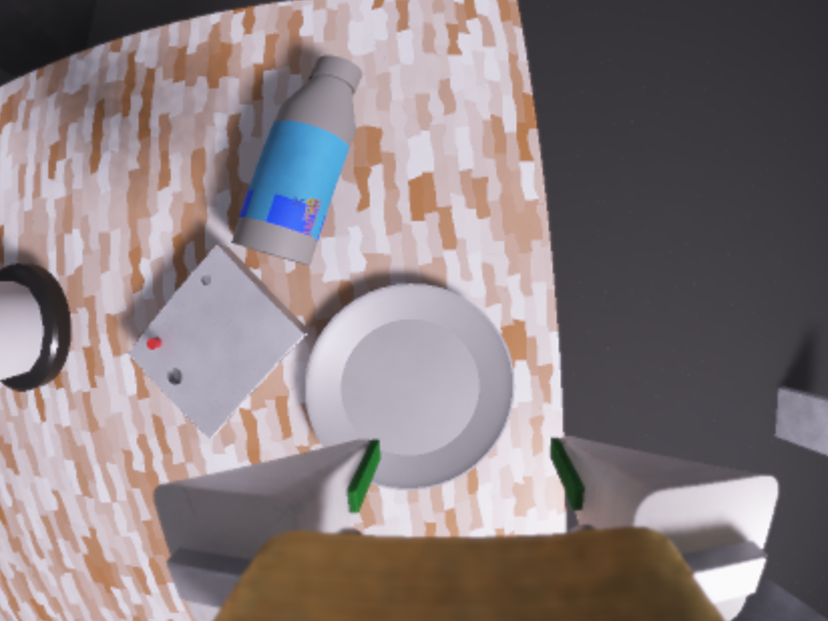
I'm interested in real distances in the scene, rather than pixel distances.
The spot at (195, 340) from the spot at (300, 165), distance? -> About 11.7 cm
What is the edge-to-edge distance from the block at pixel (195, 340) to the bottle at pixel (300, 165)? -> About 0.7 cm
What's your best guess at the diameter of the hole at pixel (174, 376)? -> About 1.0 cm
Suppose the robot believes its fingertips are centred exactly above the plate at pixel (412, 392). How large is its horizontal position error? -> About 1.6 cm
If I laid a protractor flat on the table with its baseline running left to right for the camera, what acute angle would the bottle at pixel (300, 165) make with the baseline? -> About 73°
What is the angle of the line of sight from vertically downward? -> About 6°
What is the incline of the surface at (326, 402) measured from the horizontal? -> About 21°
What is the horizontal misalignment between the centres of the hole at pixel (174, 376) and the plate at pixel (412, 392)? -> About 14.7 cm
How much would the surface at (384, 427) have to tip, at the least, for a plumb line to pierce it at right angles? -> About 0°
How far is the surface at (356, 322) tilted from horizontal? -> About 21°
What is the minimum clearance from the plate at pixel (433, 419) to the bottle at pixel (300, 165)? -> About 3.2 cm
